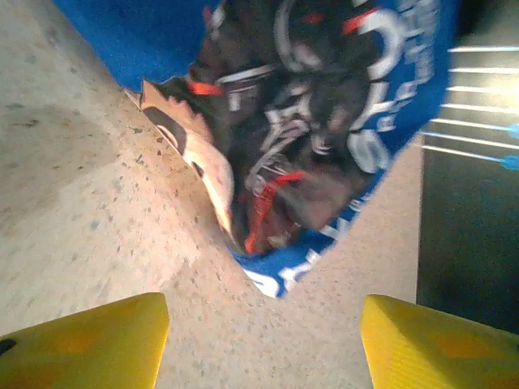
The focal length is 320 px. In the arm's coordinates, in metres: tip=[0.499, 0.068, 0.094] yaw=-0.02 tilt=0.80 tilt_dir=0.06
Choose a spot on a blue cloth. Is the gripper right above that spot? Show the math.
Blue cloth: pixel (150, 38)
Going straight down, the gripper lands at: (140, 218)
Error right in the image ~ 0.001 m
Error up in the image ~ 0.074 m
Image right, in the arm's axes = (cos(yaw), sin(yaw)) = (cos(-0.02), sin(-0.02)) = (1.000, -0.020)
Image up, in the arm's axes = (-sin(yaw), cos(yaw)) = (0.020, 1.000)
Move = error right * image right + error up * image up = 0.001 * (1.000, -0.020) + 0.074 * (0.020, 1.000) = (0.002, 0.074) m
Goal = tip + move = (0.499, 0.068) + (0.002, 0.074) = (0.501, 0.142) m
Length of the move = sqrt(0.002**2 + 0.074**2) = 0.074 m
Lined up (within 0.02 m)? 0.074 >= 0.02, so no
